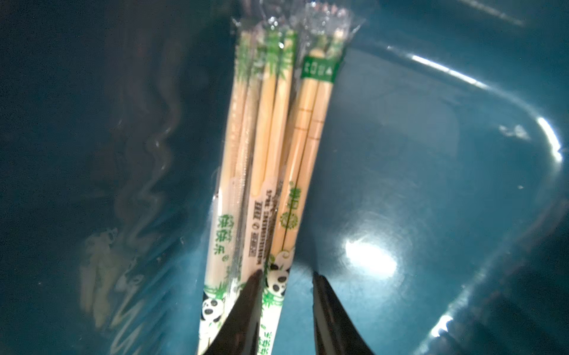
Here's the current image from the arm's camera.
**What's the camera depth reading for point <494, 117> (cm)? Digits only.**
7.2

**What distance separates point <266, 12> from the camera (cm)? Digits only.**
6.8

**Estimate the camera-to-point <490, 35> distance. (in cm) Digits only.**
6.1

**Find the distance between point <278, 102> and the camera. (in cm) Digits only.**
7.0

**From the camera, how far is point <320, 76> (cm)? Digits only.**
6.8

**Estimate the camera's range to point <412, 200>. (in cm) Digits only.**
8.5

